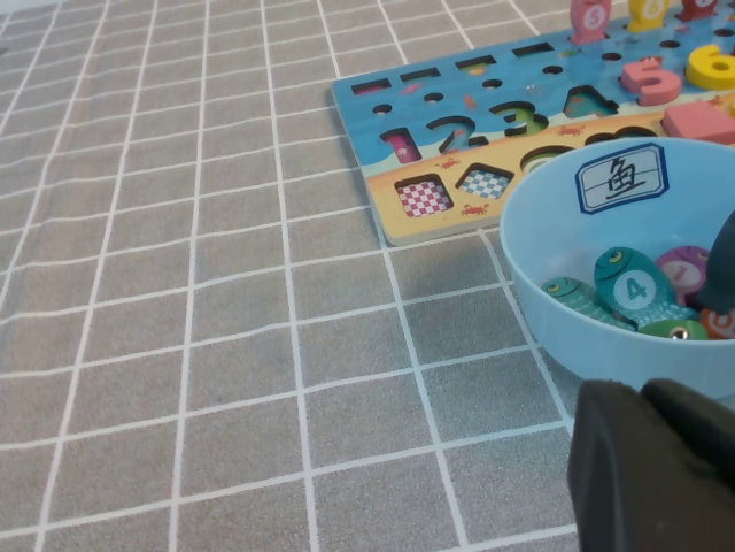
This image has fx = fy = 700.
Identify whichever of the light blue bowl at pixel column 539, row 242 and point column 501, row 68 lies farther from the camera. point column 501, row 68
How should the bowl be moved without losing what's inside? Keep it level and lift gently
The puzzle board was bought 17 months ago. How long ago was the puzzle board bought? 17 months ago
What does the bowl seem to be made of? Plastic
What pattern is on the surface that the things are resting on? A grid of white lines on grey
